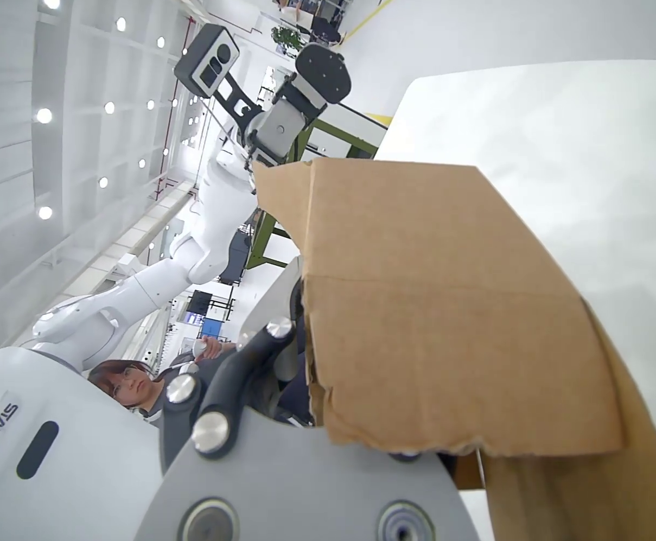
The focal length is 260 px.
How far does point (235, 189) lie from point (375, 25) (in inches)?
137.39

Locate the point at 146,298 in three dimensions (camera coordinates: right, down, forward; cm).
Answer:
(-35.5, 5.3, 48.3)

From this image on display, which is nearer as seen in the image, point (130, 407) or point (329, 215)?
point (329, 215)

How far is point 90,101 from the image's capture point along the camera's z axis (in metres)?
3.88

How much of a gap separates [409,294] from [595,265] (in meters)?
0.24

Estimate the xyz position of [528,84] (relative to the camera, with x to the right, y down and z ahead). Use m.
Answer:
(0.247, -0.226, 0.284)

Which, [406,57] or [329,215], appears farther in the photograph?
[406,57]

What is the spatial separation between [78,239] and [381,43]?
6283 millimetres

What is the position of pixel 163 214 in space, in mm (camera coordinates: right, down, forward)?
(-4115, -1400, 6080)

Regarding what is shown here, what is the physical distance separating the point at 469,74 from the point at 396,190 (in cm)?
45.3

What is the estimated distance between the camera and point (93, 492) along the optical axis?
11.79 inches

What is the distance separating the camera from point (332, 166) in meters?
0.11

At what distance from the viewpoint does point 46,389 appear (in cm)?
31.9

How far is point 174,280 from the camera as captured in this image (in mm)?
502

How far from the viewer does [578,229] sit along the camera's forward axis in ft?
0.72

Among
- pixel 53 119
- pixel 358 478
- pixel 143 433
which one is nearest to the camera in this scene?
pixel 358 478

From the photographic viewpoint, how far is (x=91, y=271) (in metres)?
4.93

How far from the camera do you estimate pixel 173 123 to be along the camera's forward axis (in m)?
6.05

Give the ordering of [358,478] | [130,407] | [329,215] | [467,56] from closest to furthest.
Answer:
[358,478] < [329,215] < [130,407] < [467,56]

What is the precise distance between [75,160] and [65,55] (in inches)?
66.32

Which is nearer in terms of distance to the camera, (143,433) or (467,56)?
(143,433)

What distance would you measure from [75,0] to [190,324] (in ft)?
18.39

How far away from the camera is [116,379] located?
0.87 m
